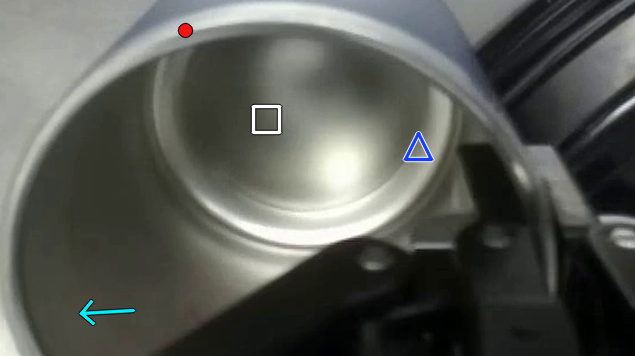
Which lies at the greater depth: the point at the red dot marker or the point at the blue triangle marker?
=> Of the pair the point at the red dot marker and the point at the blue triangle marker, the one farther out is the point at the blue triangle marker.
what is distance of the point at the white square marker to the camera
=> The point at the white square marker is at a depth of 21.8 cm.
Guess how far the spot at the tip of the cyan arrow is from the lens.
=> The camera sees the spot at the tip of the cyan arrow at a depth of 16.9 cm.
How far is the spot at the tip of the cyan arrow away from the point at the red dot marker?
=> As the crow flies, the spot at the tip of the cyan arrow to the point at the red dot marker is 6.7 cm.
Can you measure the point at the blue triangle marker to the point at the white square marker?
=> Going straight from the point at the blue triangle marker to the point at the white square marker covers 3.9 cm.
